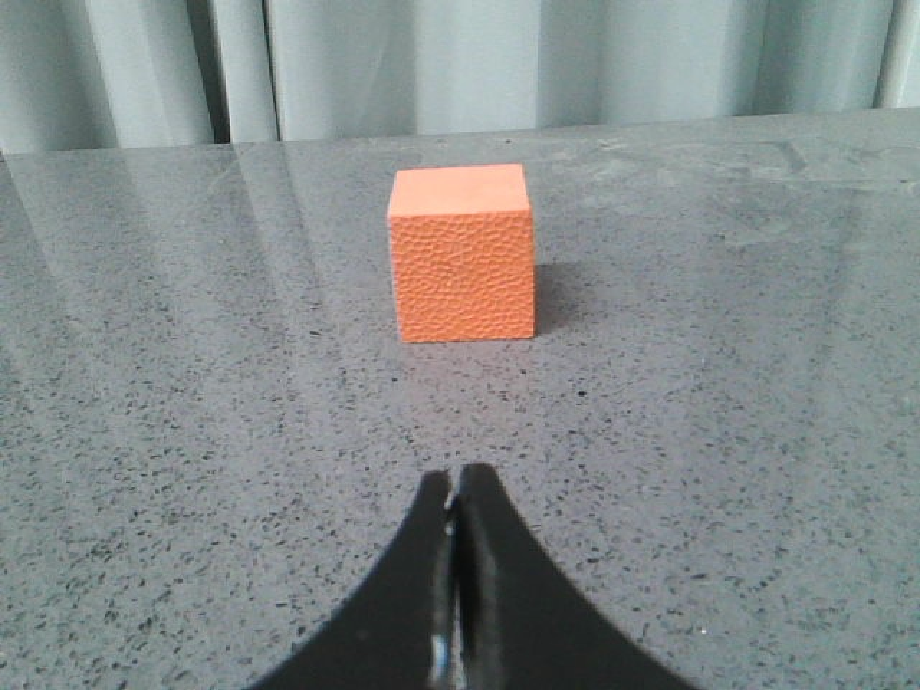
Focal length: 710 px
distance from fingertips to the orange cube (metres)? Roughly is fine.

0.19m

